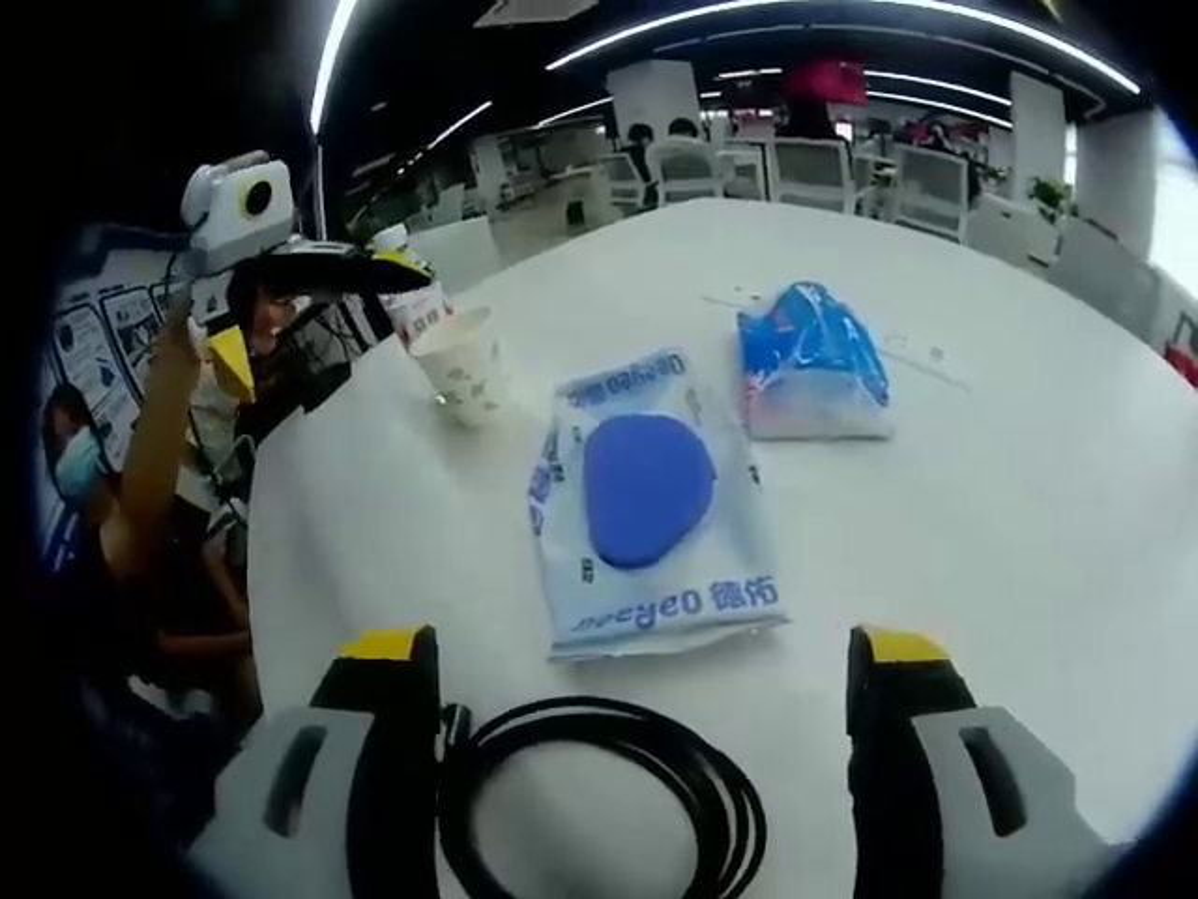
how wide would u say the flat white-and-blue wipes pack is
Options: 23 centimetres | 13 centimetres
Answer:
13 centimetres
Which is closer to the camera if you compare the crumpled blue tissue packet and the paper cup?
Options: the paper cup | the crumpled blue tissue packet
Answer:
the crumpled blue tissue packet
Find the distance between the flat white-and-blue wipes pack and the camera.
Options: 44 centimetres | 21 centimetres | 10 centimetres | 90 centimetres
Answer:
21 centimetres
